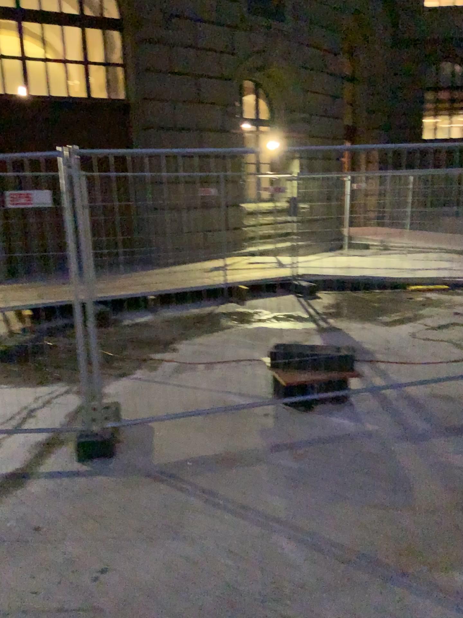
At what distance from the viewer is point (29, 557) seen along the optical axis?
2404mm

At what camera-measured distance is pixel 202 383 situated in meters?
4.45

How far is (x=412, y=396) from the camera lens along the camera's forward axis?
4.18 meters

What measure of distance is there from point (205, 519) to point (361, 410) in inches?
67.3

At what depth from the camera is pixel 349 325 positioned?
3783 mm

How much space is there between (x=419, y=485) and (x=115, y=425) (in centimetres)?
212

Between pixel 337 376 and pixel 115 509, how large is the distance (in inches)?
76.9

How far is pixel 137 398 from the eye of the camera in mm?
4223

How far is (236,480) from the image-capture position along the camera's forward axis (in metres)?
2.99

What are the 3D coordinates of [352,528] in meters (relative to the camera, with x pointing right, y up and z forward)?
(0.60, -1.12, 2.53)

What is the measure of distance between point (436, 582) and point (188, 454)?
1.65 m

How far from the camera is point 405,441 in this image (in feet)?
11.2

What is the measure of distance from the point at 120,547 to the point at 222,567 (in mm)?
511

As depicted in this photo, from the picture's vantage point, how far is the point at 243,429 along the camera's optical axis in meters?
3.64

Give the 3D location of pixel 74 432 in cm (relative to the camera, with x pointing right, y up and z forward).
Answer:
(-112, -93, 367)

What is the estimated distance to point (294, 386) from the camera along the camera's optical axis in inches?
157

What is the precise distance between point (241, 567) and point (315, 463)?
1016mm

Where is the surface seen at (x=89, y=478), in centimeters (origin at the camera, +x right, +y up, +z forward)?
(-86, -106, 310)
